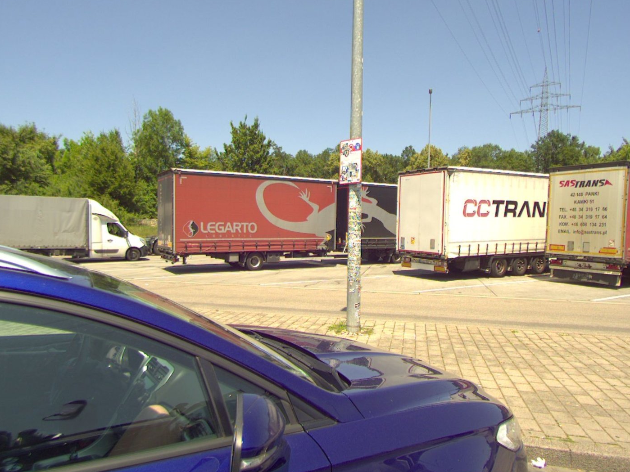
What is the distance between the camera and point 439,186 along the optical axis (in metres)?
15.9

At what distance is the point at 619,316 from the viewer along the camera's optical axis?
9.30 metres

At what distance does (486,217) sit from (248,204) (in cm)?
955

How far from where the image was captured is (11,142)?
3620 cm

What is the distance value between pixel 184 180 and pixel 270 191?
12.5 ft

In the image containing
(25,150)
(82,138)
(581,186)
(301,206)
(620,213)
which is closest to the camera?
(620,213)

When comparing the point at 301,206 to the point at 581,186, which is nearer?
the point at 581,186

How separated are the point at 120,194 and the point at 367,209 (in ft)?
79.1

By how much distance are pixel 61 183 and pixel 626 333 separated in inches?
1582

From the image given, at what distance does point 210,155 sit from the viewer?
45543 mm

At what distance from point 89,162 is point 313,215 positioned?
2519 cm

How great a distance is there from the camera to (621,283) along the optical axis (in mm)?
15708

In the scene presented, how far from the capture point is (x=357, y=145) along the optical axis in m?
6.57

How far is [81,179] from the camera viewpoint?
37927 mm

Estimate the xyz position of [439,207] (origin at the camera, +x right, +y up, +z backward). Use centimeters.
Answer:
(435, 96, -1582)

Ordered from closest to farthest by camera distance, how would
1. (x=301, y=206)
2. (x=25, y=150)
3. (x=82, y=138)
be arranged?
(x=301, y=206) → (x=25, y=150) → (x=82, y=138)

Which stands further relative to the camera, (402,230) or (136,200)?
(136,200)

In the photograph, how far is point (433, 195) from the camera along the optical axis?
16359 mm

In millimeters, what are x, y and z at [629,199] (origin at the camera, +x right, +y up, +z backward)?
(10272, 1132, -14997)

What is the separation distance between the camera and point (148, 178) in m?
40.5

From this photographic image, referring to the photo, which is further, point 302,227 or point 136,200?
point 136,200

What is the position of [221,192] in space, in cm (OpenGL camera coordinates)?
(-387, 170, -1809)

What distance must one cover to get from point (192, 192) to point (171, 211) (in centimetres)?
112
